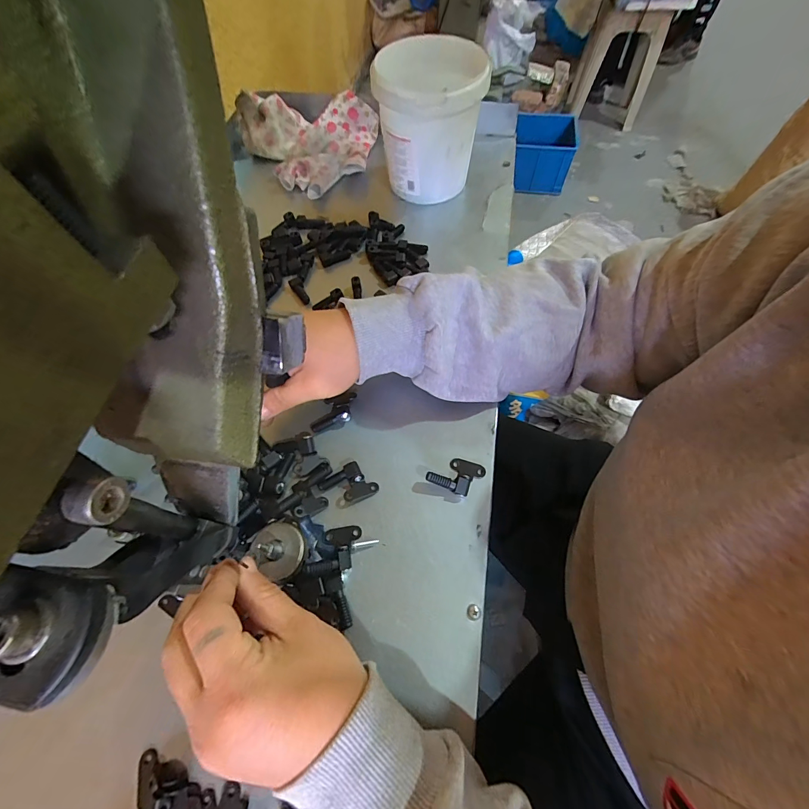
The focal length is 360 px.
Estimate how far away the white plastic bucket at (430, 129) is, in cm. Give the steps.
Edges: (432, 33), (432, 204)
Actual span ≈ 20.6 cm
Apparent span = 204 - 33 = 171 px
Depth = focal length × actual span / apparent span = 360 × 20.6 / 171 = 43.4 cm
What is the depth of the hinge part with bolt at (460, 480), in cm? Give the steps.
Edges: (426, 472), (468, 491)
Actual span ≈ 3.8 cm
Apparent span = √((468 - 426)² + (491 - 472)²) = 46 px
Depth = focal length × actual span / apparent span = 360 × 3.8 / 46 = 29.7 cm
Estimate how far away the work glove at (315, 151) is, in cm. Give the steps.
Edges: (238, 128), (379, 128)
Actual span ≈ 19.4 cm
Apparent span = 379 - 238 = 141 px
Depth = focal length × actual span / apparent span = 360 × 19.4 / 141 = 49.5 cm
